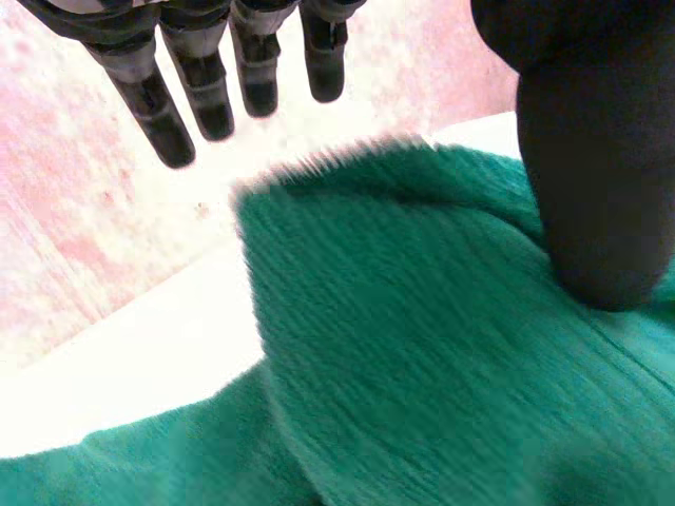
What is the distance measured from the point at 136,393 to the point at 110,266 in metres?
0.32

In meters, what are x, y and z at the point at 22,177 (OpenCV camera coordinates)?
(-0.402, -0.101, 0.522)

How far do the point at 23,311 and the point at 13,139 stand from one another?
0.22 metres

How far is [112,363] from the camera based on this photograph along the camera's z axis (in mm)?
420

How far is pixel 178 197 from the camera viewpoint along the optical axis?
2.126ft

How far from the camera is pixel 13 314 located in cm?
52.1

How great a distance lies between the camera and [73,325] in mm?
564

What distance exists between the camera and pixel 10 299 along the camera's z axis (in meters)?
0.52

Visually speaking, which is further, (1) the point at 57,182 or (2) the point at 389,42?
(2) the point at 389,42

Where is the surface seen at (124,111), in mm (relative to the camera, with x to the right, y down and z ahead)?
(-309, -210, 594)

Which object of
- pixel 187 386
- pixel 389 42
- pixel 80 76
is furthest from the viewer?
pixel 389 42

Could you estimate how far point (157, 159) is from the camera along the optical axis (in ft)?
2.06

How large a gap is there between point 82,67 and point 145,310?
342 mm

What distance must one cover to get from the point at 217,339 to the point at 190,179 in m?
0.37

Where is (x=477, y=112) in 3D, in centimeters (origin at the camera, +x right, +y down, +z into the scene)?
(39.0, -40.6, 115.9)

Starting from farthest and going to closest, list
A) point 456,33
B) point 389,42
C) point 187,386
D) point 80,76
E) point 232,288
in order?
point 456,33
point 389,42
point 80,76
point 232,288
point 187,386

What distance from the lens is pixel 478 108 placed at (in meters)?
1.16

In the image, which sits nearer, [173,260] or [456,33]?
[173,260]

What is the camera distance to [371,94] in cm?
90.2

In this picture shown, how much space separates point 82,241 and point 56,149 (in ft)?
0.41

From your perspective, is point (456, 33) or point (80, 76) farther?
point (456, 33)

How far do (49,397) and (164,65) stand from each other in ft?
1.58

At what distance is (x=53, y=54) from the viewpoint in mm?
537
